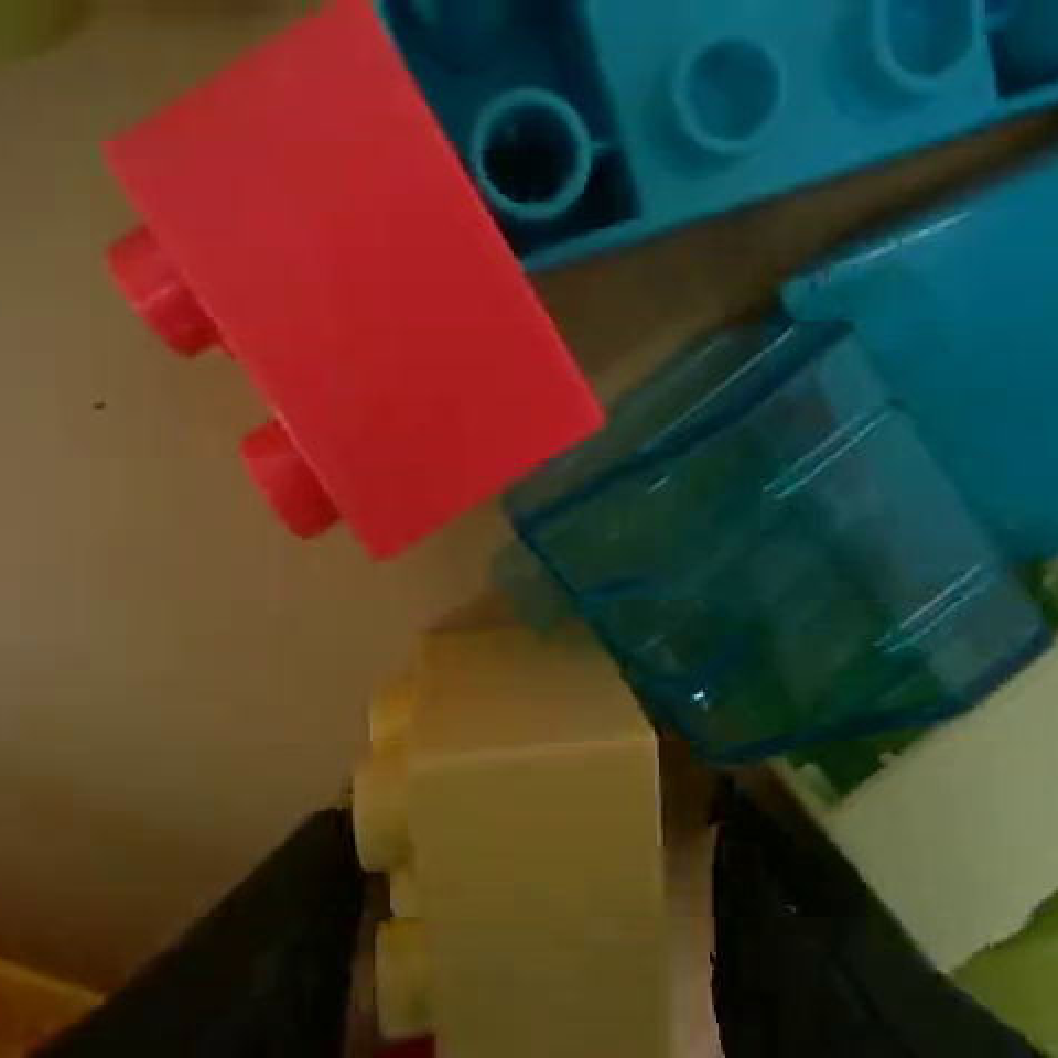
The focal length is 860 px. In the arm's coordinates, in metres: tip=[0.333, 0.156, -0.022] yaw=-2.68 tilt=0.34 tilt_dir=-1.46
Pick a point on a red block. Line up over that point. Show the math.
Red block: at (360, 265)
Spot straight below the gripper: (536, 849)
Offset right in the image ≈ -0.014 m
Offset up in the image ≈ 0.056 m
Image right, in the arm's axes = (cos(yaw), sin(yaw)) = (cos(-2.68), sin(-2.68)) = (-0.895, -0.445)
Image up, in the arm's axes = (-sin(yaw), cos(yaw)) = (0.445, -0.895)
Move = offset right · image right + offset up · image up = -0.014 · (-0.895, -0.445) + 0.056 · (0.445, -0.895) = (0.037, -0.044) m
Goal = tip + move = (0.333, 0.156) + (0.037, -0.044) = (0.370, 0.112) m
Length of the move = √(0.037² + (-0.044)²) = 0.057 m
Already lined up (within 0.02 m)? 0.057 ≥ 0.02, so no
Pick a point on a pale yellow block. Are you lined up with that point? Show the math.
Pale yellow block: at (534, 884)
Spot straight below the gripper: (536, 849)
Offset right in the image ≈ -0.004 m
Offset up in the image ≈ 0.012 m, ignoring height (the point only appears below the landing spot because of the viewpoint)
Image right, in the arm's axes = (cos(yaw), sin(yaw)) = (cos(-2.68), sin(-2.68)) = (-0.895, -0.445)
Image up, in the arm's axes = (-sin(yaw), cos(yaw)) = (0.445, -0.895)
Move = offset right · image right + offset up · image up = -0.004 · (-0.895, -0.445) + 0.012 · (0.445, -0.895) = (0.009, -0.009) m
Goal = tip + move = (0.333, 0.156) + (0.009, -0.009) = (0.342, 0.147) m
Length of the move = √(0.009² + (-0.009)²) = 0.013 m
Lined up (within 0.02 m)? 0.013 < 0.02, so yes
